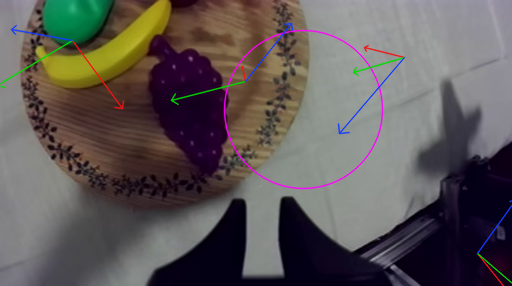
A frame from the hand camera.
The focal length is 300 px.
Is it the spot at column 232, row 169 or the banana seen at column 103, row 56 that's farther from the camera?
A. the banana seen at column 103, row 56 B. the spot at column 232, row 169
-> B
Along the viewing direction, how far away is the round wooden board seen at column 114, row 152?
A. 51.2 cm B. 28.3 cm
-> B
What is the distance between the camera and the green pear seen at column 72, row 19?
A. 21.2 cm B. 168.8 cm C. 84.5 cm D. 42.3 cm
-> A
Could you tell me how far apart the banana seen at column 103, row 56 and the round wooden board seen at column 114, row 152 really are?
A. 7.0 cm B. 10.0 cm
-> B
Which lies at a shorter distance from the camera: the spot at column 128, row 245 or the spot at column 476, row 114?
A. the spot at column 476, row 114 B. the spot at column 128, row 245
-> B
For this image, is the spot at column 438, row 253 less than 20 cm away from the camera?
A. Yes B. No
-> B
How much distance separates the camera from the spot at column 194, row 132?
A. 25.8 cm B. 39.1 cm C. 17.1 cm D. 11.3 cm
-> A
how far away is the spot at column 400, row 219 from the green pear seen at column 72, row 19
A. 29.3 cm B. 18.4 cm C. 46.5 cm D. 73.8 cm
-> C
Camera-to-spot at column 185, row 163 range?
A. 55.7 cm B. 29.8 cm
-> B
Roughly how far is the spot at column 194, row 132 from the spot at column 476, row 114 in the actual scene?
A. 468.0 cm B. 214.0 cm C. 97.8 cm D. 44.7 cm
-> D
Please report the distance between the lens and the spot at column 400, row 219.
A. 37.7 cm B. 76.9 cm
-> A
